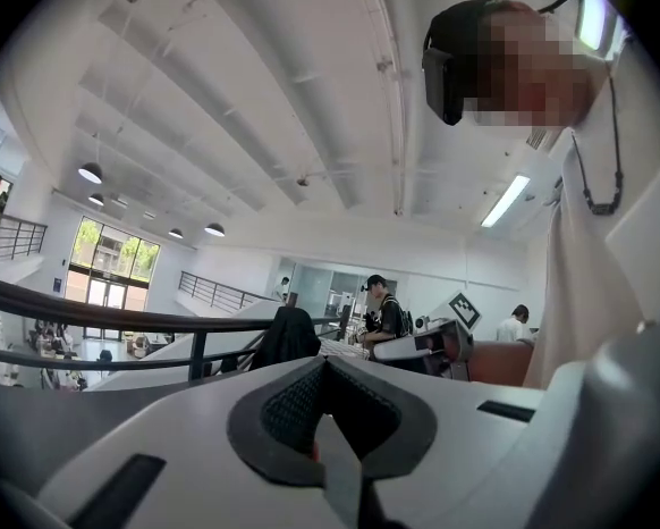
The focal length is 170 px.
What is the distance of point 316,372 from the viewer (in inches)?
3.62

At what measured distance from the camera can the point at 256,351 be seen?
111.3 centimetres

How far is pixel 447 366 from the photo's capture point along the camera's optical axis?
0.20 meters

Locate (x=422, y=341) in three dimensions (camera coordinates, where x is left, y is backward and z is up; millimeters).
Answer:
(-126, -204, -103)

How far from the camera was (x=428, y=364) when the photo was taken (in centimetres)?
20.2

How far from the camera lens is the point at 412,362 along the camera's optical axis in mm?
204

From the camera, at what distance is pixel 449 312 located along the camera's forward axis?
0.23m

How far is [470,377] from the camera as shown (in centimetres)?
19.4

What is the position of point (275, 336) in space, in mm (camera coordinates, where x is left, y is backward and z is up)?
(407, -1171, -532)

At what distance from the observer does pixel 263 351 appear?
1.10 meters

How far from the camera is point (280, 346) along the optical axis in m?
1.19
